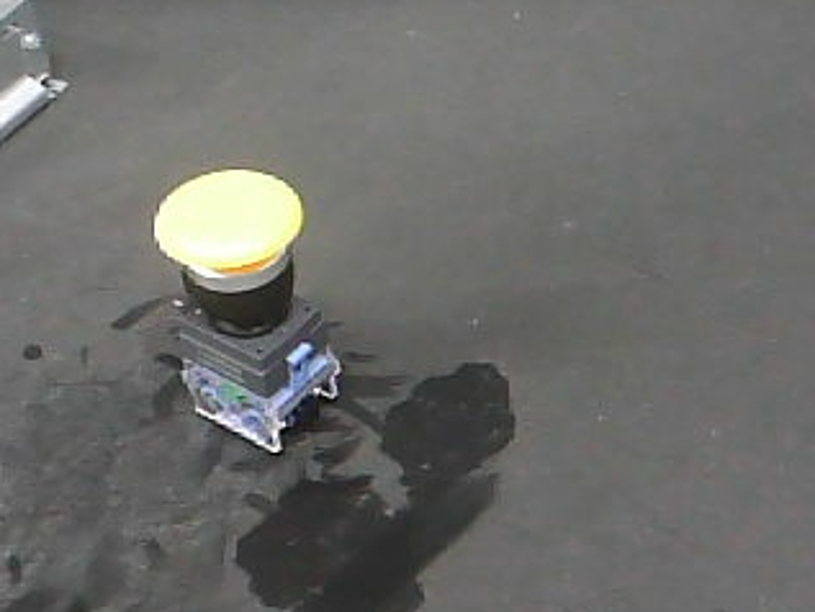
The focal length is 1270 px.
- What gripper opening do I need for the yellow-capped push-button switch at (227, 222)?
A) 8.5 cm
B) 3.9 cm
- B)
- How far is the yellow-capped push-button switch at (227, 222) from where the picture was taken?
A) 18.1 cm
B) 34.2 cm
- B)
